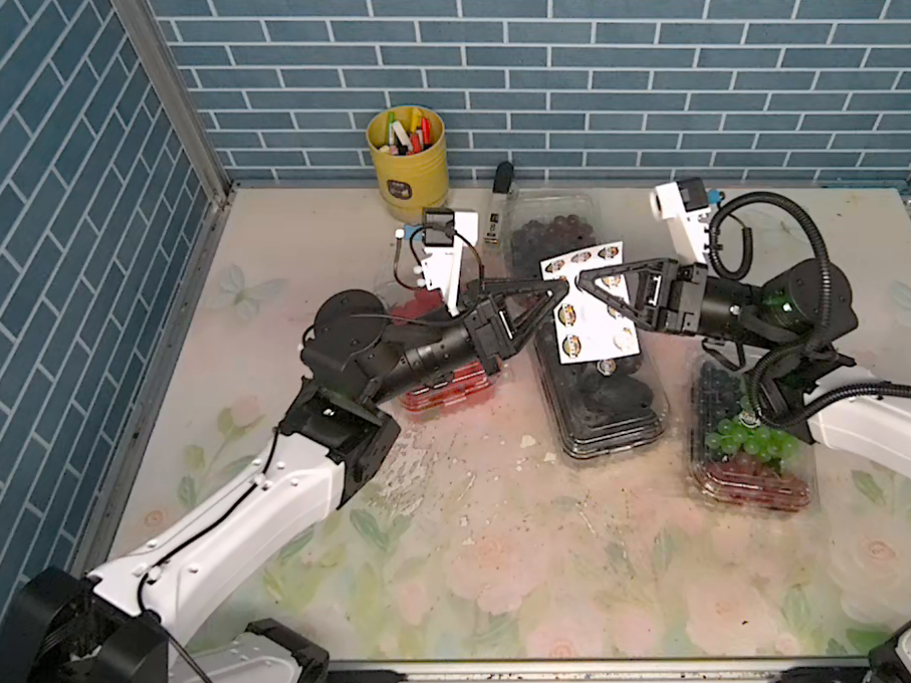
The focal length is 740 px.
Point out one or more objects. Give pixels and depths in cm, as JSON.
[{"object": "clear box of mixed grapes", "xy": [733, 458], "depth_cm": 87.7}]
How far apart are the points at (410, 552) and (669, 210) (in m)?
0.506
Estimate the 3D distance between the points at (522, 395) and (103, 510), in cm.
54.8
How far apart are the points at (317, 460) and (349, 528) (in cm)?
35.8
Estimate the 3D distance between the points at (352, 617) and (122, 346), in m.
0.483
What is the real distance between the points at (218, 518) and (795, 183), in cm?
106.6
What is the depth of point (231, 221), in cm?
119.1
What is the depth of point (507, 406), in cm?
98.1
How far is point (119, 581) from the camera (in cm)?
44.2
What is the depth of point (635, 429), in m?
0.859
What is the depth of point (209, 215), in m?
1.259
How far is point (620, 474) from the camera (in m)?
0.921
